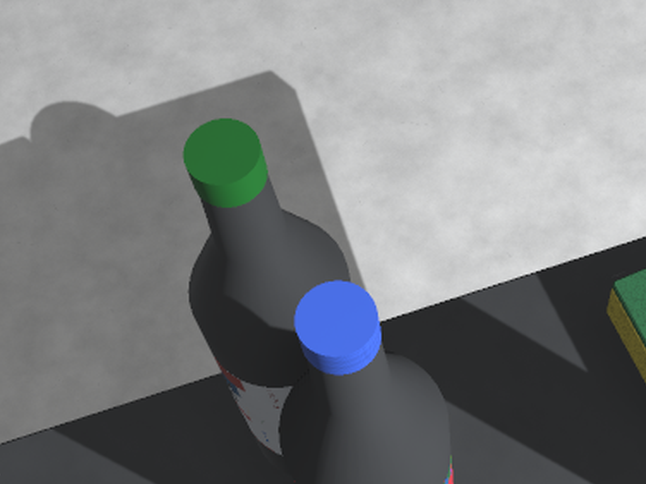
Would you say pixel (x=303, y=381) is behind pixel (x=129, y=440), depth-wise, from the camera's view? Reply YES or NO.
NO.
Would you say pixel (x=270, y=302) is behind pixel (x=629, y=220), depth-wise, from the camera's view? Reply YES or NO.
NO.
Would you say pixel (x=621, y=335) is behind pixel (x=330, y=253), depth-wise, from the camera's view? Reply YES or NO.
YES.
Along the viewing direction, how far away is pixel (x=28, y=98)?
166.5cm.
